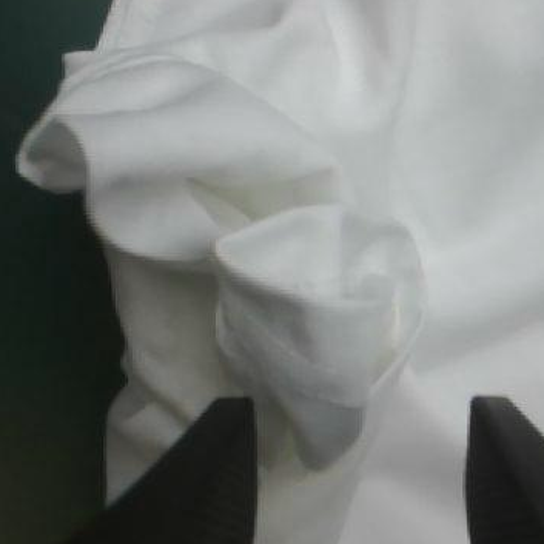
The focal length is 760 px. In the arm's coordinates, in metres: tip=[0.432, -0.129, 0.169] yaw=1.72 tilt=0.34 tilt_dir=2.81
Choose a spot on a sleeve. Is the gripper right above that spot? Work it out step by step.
Sleeve: at (321, 288)
Where the gripper would land: (354, 421)
Offset right in the image ≈ -0.005 m
Offset up in the image ≈ 0.025 m
Image right, in the arm's axes = (cos(yaw), sin(yaw)) = (cos(1.72), sin(1.72)) = (-0.149, 0.989)
Image up, in the arm's axes = (-sin(yaw), cos(yaw)) = (-0.989, -0.149)
Move = offset right · image right + offset up · image up = -0.005 · (-0.149, 0.989) + 0.025 · (-0.989, -0.149) = (-0.024, -0.009) m
Target = tip + move = (0.432, -0.129) + (-0.024, -0.009) = (0.408, -0.138) m
Length of the move = √((-0.024)² + (-0.009)²) = 0.026 m
Lined up (within 0.02 m)? 0.026 ≥ 0.02, so no
